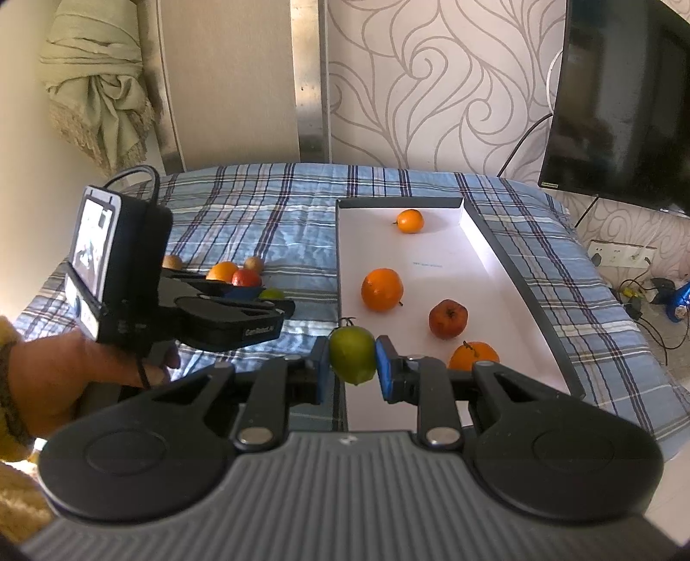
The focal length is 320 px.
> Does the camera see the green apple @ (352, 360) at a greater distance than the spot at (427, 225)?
No
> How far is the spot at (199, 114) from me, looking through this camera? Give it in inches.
22.5 in
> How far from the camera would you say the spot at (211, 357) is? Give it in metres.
0.260 m
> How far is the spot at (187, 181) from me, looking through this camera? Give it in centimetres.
52.3 cm
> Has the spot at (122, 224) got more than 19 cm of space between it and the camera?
No
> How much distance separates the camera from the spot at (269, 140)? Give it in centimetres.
60.6 cm
